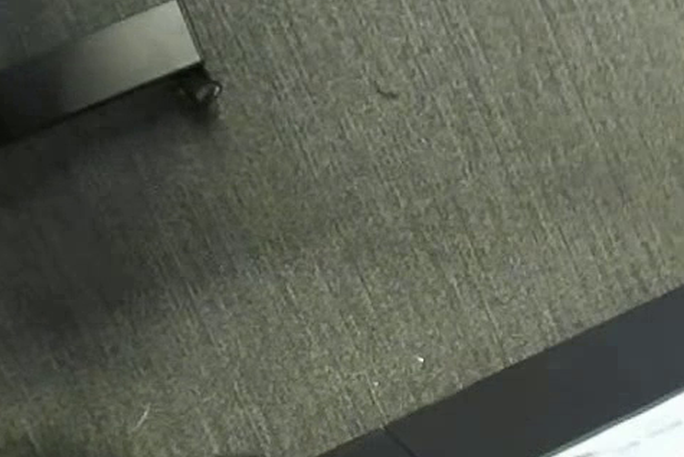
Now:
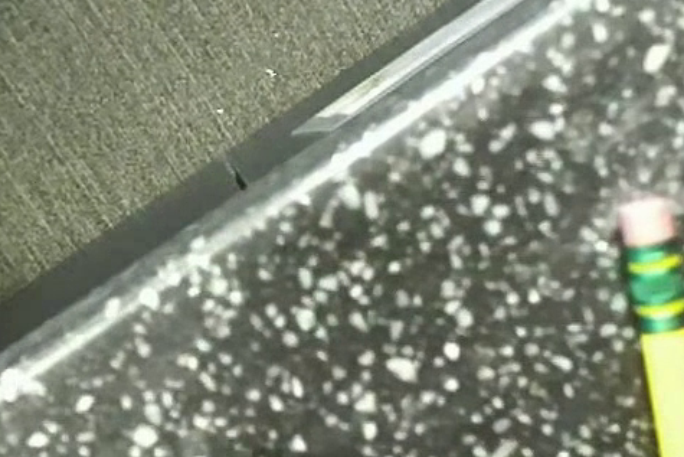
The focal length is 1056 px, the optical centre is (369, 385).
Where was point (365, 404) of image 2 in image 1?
out of view
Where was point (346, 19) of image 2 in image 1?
[486, 327]
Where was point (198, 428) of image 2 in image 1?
out of view
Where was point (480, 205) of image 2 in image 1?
out of view
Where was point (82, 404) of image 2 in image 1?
out of view
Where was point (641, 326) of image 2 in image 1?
out of view
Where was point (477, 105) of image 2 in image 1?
out of view
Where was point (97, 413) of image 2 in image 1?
out of view
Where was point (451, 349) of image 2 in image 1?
out of view
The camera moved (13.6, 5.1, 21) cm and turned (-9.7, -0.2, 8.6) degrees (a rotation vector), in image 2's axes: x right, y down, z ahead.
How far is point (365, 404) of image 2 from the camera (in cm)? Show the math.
In image 1: out of view, so can't triangulate
Depth by eye: about 16.0 cm
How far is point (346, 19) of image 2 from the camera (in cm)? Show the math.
In image 1: (486, 327)
Lens distortion: small
Corrected for the turn = (486, 327) rotated by (9.7, 0.2, -8.6) degrees = (469, 127)
Disparity in x = 469 - 346 = 123 px
Pixels from centre = 469 - 369 = 100 px
Depth = (focal length * move right - pixels from centre * move ahead) / disparity = (1056 * 13.6 - 100 * 21) / 123 = (14361.6 - 2100) / 123 = 12261.6 / 123 = 99.7 cm
